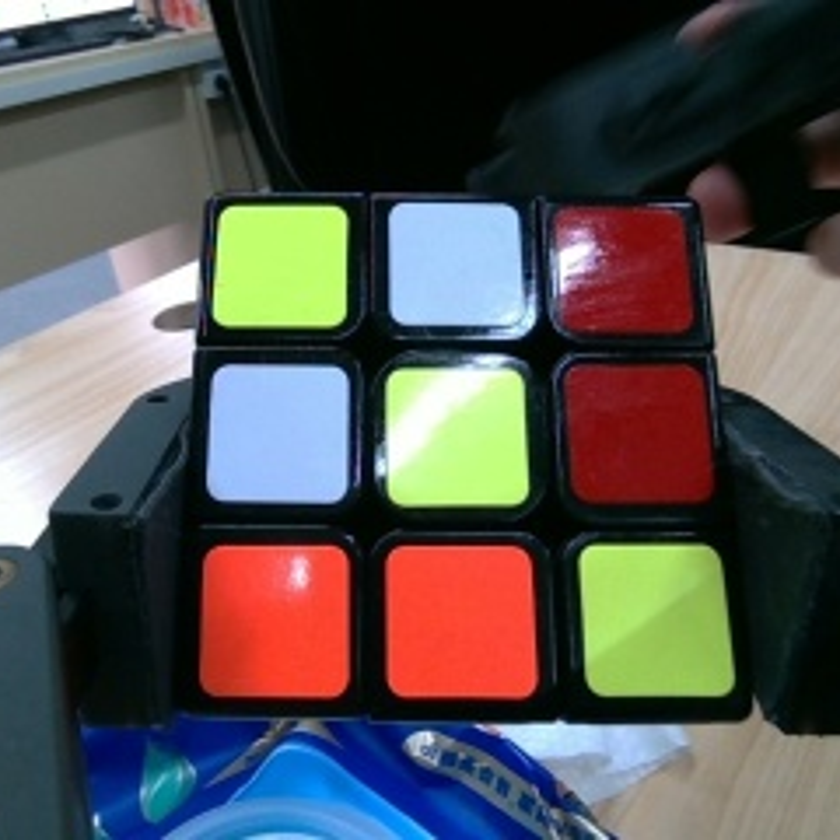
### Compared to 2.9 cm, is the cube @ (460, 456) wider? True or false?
True

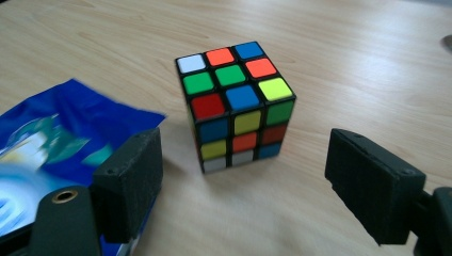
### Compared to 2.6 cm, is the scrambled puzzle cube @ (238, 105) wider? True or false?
True

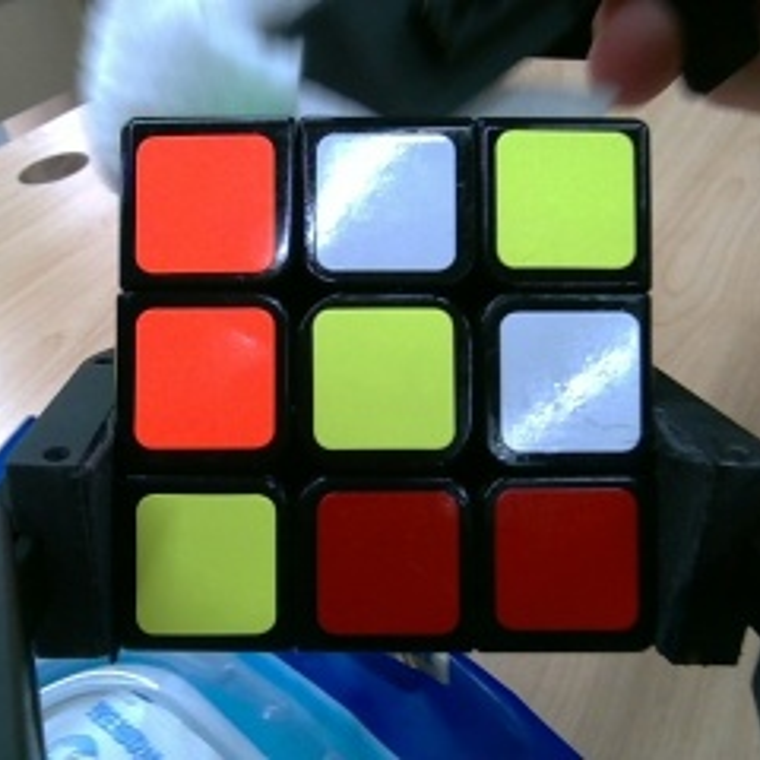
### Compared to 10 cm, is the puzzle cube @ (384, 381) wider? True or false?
False

